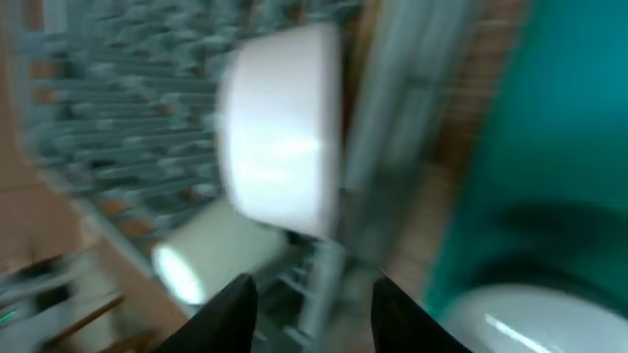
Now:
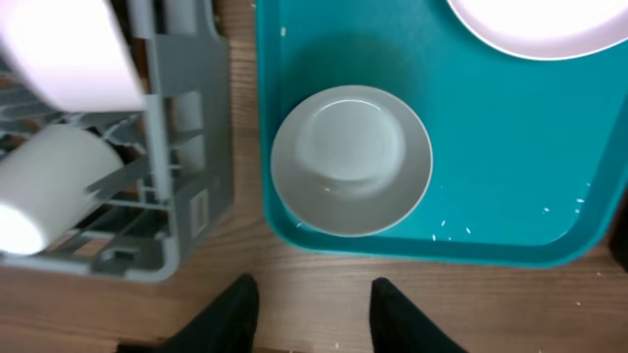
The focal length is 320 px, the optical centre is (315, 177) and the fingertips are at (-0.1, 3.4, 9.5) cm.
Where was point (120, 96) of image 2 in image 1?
[311, 231]
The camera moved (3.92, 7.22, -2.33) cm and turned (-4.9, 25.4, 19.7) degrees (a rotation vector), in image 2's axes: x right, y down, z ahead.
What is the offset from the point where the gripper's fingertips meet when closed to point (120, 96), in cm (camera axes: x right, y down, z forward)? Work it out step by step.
Match in image 1: (311, 231)
Lens distortion: small
Corrected for the turn = (311, 231) rotated by (4.9, -25.4, -19.7) degrees = (179, 231)
Parallax in y = 231 - 96 = 135 px
Pixels from centre = 231 - 177 = 54 px
Depth = (focal length × move down - pixels from centre × move ahead) / parallax = (320 × 7.22 - 54 × (-2.33)) / 135 = (2310.4 - (-125.82)) / 135 = 2436.22 / 135 = 18.0 cm
Right of the camera ≈ -11.1 cm
Down from the camera ≈ -4.6 cm
From the fingertips = (right, down, depth) - fingertips = (-11.1, -4.6, 18.0) - (-0.1, 3.4, 9.5) = (-11.0, -8.0, 8.5) cm
Is that point where the fingertips would close? no
